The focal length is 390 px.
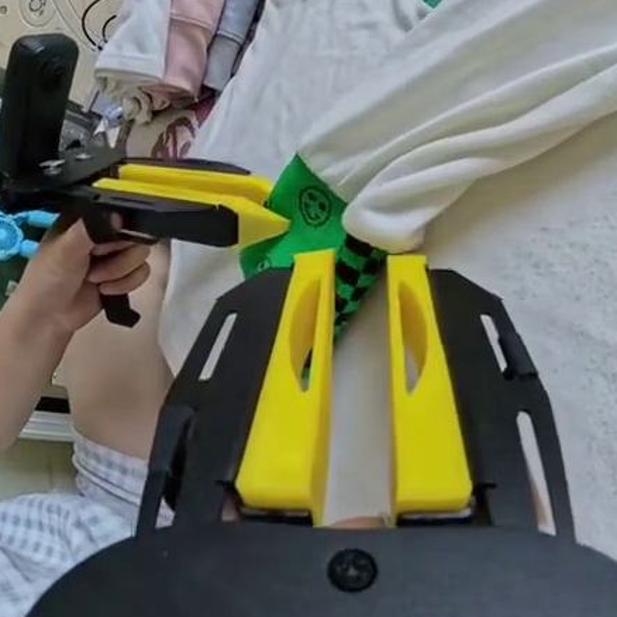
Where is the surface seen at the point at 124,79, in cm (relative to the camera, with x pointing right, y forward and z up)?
(-29.3, 51.2, 34.0)

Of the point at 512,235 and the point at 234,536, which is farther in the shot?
the point at 512,235

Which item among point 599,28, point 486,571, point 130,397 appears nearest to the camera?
point 486,571

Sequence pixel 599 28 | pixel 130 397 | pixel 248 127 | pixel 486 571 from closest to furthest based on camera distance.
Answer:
pixel 486 571
pixel 599 28
pixel 248 127
pixel 130 397

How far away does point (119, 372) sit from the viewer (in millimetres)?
579

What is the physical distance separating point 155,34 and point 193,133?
6.89 inches

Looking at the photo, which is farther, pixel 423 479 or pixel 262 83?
pixel 262 83

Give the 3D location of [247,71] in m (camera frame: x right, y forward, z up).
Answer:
(-0.095, 0.500, 0.335)

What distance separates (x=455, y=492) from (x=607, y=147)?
0.678ft

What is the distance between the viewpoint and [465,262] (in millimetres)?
223

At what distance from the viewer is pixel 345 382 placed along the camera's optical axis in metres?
0.277

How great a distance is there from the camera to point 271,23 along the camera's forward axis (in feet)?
1.570

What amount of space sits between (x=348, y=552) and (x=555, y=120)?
0.714 ft

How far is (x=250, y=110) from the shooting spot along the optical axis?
18.08 inches

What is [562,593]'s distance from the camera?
0.040 m

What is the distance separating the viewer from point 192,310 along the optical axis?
18.14 inches

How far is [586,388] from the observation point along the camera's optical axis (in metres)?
0.164

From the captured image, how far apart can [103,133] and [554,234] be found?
124.1cm

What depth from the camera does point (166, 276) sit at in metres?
0.565

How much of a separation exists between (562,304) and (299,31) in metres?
0.447

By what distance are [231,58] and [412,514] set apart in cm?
68.0

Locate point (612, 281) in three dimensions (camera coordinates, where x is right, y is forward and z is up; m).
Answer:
(0.151, 0.160, 0.010)

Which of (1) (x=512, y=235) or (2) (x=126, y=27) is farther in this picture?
(2) (x=126, y=27)
